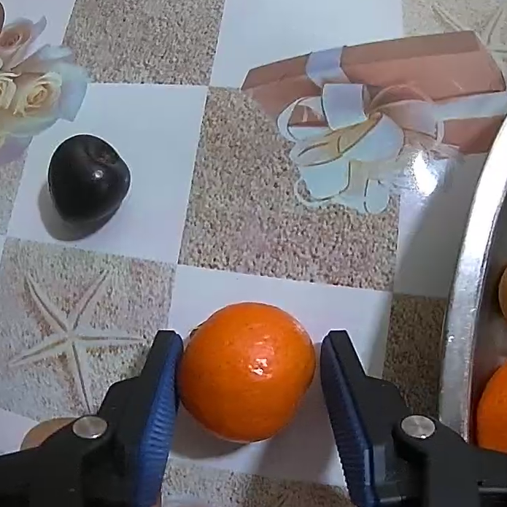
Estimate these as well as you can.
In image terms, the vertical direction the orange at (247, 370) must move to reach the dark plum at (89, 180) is up.
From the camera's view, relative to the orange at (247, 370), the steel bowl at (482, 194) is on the right.
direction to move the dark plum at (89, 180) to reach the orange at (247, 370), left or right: right
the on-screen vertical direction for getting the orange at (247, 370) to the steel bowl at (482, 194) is up
